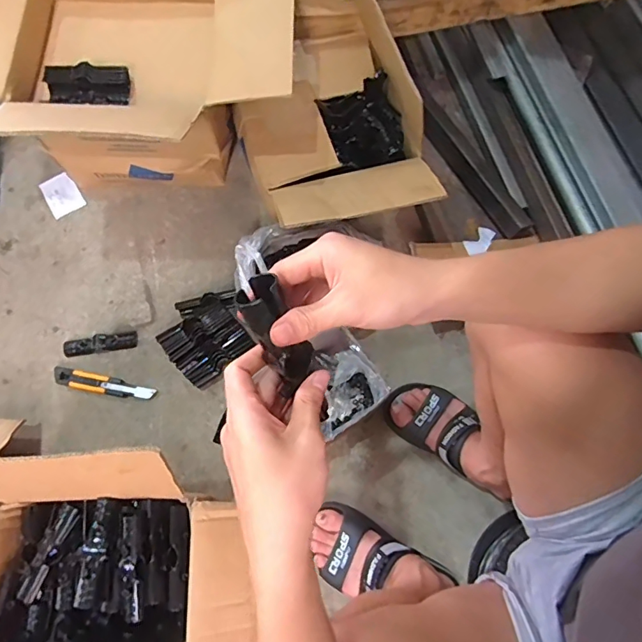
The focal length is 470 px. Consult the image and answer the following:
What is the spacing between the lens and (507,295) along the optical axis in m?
0.349

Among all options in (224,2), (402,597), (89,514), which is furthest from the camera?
(224,2)

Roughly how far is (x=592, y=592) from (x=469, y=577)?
394 millimetres

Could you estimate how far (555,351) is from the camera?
1.307ft

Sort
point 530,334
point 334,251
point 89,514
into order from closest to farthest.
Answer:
point 334,251, point 530,334, point 89,514

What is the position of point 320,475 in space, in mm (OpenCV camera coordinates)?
(-1, 105, 320)

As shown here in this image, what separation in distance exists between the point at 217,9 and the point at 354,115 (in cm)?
28.4

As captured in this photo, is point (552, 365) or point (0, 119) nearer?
point (552, 365)

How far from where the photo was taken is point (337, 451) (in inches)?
31.44

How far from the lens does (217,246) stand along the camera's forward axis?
92.0 centimetres

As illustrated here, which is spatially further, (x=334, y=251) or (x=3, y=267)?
(x=3, y=267)

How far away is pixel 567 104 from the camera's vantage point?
2.972 ft

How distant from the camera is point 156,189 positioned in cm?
96.1

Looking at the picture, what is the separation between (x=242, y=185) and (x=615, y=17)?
0.844 metres

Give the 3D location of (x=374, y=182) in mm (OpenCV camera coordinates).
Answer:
(89, -227, 771)

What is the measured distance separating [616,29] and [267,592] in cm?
121.4

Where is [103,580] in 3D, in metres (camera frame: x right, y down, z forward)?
(-0.286, 0.341, 0.616)

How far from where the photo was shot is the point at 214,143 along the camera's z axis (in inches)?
31.65

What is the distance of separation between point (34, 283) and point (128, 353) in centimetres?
25.2

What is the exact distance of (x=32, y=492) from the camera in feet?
2.061

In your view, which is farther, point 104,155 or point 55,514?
point 104,155

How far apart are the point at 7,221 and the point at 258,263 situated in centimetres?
57.7

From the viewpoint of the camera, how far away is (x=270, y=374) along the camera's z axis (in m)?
0.383
